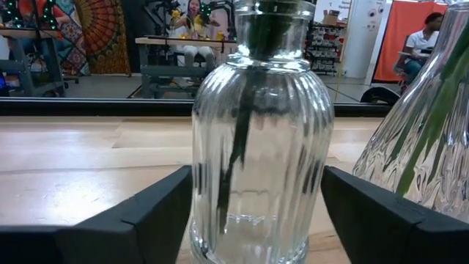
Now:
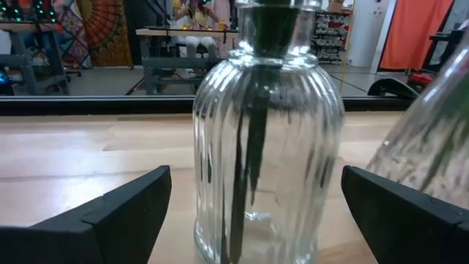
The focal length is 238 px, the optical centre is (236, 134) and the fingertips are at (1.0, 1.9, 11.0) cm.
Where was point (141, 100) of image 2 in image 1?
[143, 102]
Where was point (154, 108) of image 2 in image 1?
[154, 111]
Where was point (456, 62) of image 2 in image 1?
[429, 67]
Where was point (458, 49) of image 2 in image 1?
[432, 56]
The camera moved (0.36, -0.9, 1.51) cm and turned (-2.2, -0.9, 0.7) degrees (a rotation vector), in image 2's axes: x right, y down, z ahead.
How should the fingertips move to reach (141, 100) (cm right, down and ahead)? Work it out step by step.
Same point in image 1: (143, 102)
Lens distortion: small
Corrected for the turn = (143, 102) rotated by (2.2, 0.9, -0.7) degrees = (146, 94)
Disparity in y = 94 − 100 = -6 px, too small to triangulate
Depth ≈ 31.4 cm
Right of the camera = (x − centre x) × depth / focal length = (141 − 236) × 31.4 / 238 = -12.5 cm
Down from the camera = (y − centre y) × depth / focal length = (100 − 134) × 31.4 / 238 = -4.5 cm
From the fingertips = (right, down, depth) − fingertips = (-12.5, -4.5, 31.4) − (1.0, 1.9, 11.0) = (-13.5, -6.4, 20.4) cm
Is that point where the fingertips would close? no
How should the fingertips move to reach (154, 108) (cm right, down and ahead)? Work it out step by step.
Same point in image 1: (154, 111)
Lens distortion: small
Corrected for the turn = (154, 111) rotated by (2.2, 0.9, -0.7) degrees = (157, 103)
Disparity in y = 103 − 108 = -5 px, too small to triangulate
Depth ≈ 31.7 cm
Right of the camera = (x − centre x) × depth / focal length = (154 − 236) × 31.7 / 238 = -10.9 cm
Down from the camera = (y − centre y) × depth / focal length = (108 − 134) × 31.7 / 238 = -3.5 cm
From the fingertips = (right, down, depth) − fingertips = (-10.9, -3.5, 31.7) − (1.0, 1.9, 11.0) = (-11.9, -5.4, 20.7) cm
Is that point where the fingertips would close? no
